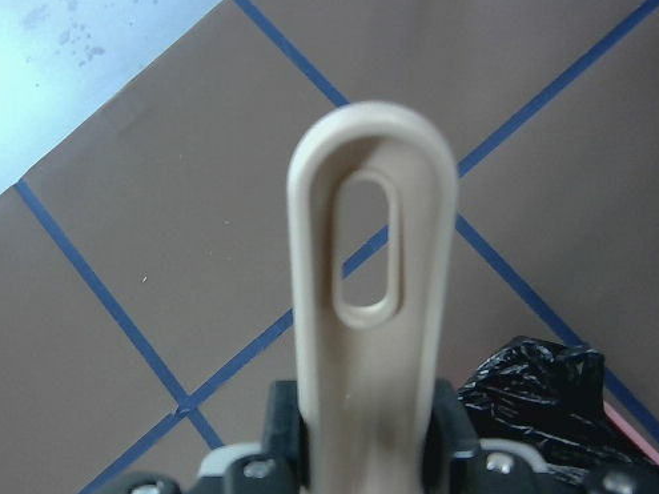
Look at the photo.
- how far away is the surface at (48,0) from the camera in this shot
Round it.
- 160 centimeters
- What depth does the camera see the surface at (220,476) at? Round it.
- 11 centimeters
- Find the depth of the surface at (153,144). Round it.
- 50 centimeters
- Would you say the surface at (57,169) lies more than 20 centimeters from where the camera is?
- Yes
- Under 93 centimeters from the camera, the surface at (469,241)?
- Yes
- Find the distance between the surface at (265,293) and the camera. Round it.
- 46 centimeters
